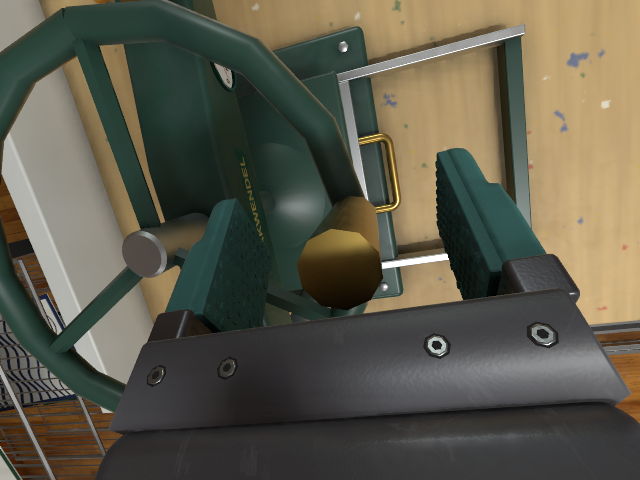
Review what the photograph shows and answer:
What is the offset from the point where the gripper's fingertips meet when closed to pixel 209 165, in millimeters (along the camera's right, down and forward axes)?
(-88, -42, 95)

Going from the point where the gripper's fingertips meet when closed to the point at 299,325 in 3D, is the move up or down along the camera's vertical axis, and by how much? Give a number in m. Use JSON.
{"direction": "down", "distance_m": 0.030}

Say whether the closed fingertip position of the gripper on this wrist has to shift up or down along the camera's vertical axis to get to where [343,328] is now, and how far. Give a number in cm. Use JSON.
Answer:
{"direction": "down", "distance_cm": 3.0}

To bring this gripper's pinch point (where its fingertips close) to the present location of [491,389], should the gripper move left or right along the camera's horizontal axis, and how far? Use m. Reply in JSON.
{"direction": "right", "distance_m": 0.019}

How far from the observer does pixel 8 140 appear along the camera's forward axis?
17.06 inches

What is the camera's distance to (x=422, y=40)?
0.44 meters

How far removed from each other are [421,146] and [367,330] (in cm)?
46.2

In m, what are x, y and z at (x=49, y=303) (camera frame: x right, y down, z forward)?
(-0.549, 0.129, 0.643)

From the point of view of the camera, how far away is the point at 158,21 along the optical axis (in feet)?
0.48

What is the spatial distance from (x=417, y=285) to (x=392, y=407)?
0.50 m

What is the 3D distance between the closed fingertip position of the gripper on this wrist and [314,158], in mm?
39

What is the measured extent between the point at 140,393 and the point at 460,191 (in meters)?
0.10

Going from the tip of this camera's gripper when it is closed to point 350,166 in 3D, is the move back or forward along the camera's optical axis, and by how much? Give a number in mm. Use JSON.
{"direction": "forward", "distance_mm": 24}

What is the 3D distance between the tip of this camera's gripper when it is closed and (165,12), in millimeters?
123

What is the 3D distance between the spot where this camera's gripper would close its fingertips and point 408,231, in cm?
40.2

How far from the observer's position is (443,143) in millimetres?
468

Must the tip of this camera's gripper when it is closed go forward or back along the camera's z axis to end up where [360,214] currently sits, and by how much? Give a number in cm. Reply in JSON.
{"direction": "back", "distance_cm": 2.1}

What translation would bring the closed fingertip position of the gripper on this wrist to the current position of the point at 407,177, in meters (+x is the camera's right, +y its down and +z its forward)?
(0.126, -0.085, 0.358)

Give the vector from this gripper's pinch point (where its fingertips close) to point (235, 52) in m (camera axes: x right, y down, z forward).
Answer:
(-0.047, -0.074, 0.014)

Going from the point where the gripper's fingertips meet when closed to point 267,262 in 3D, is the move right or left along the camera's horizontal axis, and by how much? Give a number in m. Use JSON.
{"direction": "left", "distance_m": 0.032}
